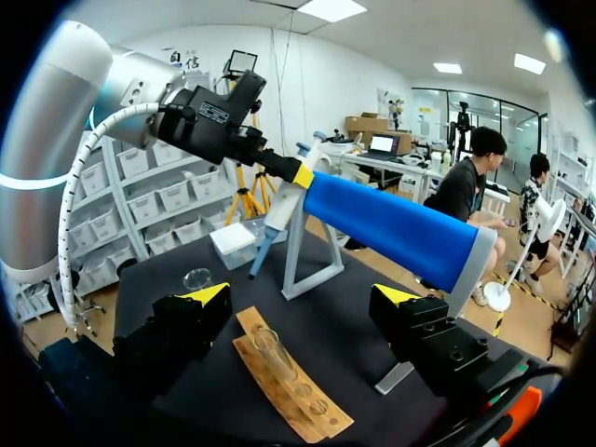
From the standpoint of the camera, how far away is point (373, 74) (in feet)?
10.222

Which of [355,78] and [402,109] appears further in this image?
[402,109]

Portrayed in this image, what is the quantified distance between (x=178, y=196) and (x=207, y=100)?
1652 mm

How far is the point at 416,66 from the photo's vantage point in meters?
2.924

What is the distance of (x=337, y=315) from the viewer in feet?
1.177

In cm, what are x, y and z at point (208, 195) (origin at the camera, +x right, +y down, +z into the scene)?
(-88.5, -20.8, 170.6)

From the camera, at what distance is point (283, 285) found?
411 mm

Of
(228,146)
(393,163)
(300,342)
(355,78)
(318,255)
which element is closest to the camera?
(228,146)

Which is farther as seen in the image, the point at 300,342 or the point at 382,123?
the point at 382,123

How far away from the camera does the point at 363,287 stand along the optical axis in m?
0.420

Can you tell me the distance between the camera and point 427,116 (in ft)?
13.380

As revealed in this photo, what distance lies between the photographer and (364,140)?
9.375 feet

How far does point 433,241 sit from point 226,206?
2180 mm

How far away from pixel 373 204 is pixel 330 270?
28.4 cm

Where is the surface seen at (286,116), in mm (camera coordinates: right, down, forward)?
(-209, -1361, 2424)

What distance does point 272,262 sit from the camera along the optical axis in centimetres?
52.7

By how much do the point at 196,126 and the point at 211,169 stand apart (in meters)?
1.744
